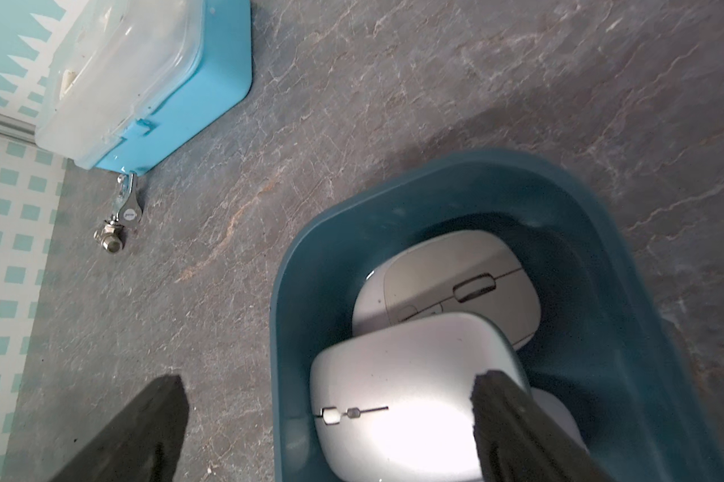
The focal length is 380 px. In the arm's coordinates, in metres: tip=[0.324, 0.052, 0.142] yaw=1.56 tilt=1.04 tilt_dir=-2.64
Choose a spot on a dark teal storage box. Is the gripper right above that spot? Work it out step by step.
Dark teal storage box: at (599, 356)
Going straight down, the gripper lands at: (454, 388)
Error right in the picture ≈ 0.044 m
Error up in the picture ≈ 0.010 m
Picture right, in the arm's axes = (cos(yaw), sin(yaw)) = (cos(1.56), sin(1.56)) = (0.011, 1.000)
Picture up, in the arm's axes = (-sin(yaw), cos(yaw)) = (-1.000, 0.011)
Move = error right · picture right + error up · picture up = 0.044 · (0.011, 1.000) + 0.010 · (-1.000, 0.011) = (-0.010, 0.044) m
Goal = tip + move = (0.324, 0.052) + (-0.010, 0.044) = (0.314, 0.096) m
Length of the move = √((-0.010)² + 0.044²) = 0.045 m
Lined up (within 0.02 m)? 0.045 ≥ 0.02, so no
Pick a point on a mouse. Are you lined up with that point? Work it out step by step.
Mouse: at (459, 271)
Going straight down, the gripper lands at: (454, 388)
Error right in the picture ≈ -0.001 m
Error up in the picture ≈ 0.046 m
Picture right, in the arm's axes = (cos(yaw), sin(yaw)) = (cos(1.56), sin(1.56)) = (0.011, 1.000)
Picture up, in the arm's axes = (-sin(yaw), cos(yaw)) = (-1.000, 0.011)
Move = error right · picture right + error up · picture up = -0.001 · (0.011, 1.000) + 0.046 · (-1.000, 0.011) = (-0.046, 0.000) m
Goal = tip + move = (0.324, 0.052) + (-0.046, 0.000) = (0.278, 0.052) m
Length of the move = √((-0.046)² + 0.000²) = 0.046 m
Lined up (within 0.02 m)? 0.046 ≥ 0.02, so no
